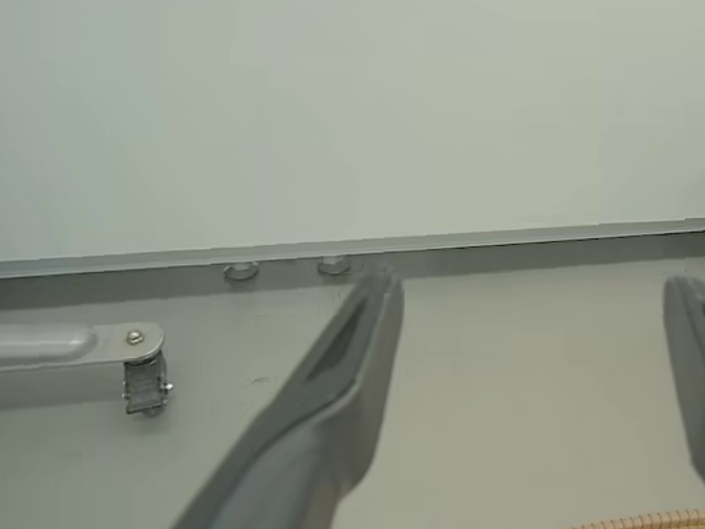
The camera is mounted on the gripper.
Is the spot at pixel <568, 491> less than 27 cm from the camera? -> no
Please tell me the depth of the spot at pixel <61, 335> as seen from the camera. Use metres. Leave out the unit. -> 0.703
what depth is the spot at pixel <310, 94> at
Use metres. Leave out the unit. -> 0.699
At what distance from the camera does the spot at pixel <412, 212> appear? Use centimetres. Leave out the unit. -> 78.9
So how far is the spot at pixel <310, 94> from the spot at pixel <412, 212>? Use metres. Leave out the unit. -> 0.179
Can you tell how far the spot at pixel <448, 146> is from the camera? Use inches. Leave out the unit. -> 29.0
